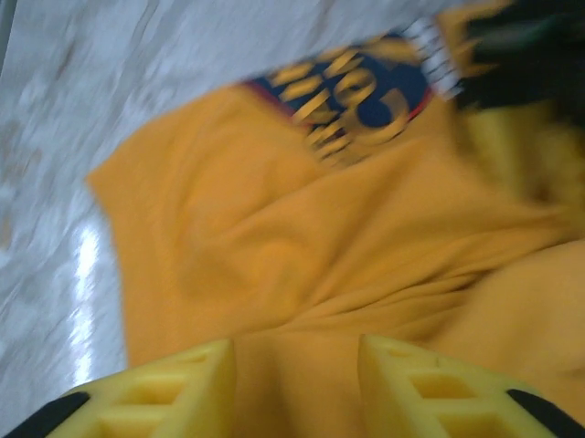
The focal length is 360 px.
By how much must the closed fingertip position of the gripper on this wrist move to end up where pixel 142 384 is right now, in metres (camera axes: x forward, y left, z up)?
(-0.022, 0.031, 0.002)

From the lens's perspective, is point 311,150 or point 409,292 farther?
point 311,150

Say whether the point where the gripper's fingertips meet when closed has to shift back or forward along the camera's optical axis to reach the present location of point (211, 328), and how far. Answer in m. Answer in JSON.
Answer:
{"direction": "forward", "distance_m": 0.049}

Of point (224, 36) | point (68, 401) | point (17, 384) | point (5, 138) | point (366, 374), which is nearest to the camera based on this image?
point (68, 401)

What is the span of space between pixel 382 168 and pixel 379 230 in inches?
1.08

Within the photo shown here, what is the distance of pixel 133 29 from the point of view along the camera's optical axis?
0.724 ft

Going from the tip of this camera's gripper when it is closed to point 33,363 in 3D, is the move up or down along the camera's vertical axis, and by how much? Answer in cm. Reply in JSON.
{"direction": "down", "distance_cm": 2.1}

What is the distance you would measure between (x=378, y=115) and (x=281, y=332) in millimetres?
138

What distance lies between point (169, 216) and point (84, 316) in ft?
0.177

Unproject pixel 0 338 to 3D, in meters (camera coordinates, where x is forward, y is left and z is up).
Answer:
(0.139, 0.115, -0.047)

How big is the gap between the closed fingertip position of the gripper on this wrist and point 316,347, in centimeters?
4.2

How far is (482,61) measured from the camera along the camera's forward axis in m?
0.152

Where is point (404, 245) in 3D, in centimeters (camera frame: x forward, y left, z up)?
(14.7, -4.6, -1.1)

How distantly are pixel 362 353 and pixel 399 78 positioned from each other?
0.187 meters

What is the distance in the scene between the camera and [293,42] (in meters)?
0.235

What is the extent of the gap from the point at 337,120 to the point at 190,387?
0.543 ft

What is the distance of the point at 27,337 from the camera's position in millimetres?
141

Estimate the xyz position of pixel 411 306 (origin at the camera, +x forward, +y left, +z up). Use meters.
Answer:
(0.138, -0.046, -0.034)

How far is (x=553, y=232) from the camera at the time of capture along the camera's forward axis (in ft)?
0.486

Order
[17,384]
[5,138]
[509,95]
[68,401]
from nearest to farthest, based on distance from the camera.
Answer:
[68,401], [17,384], [509,95], [5,138]

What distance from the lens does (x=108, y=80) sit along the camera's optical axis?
0.659 ft

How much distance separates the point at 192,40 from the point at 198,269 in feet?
0.512

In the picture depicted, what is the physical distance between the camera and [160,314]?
14.6 cm

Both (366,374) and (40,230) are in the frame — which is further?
(40,230)

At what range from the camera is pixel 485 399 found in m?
0.061

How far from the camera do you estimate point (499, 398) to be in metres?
0.060

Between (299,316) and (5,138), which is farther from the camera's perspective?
(5,138)
